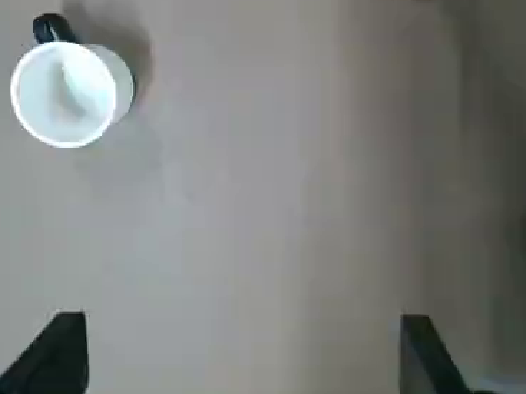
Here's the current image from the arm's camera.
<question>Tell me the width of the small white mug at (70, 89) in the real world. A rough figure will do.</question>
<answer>10 cm</answer>
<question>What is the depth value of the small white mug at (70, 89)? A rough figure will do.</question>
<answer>58 cm</answer>
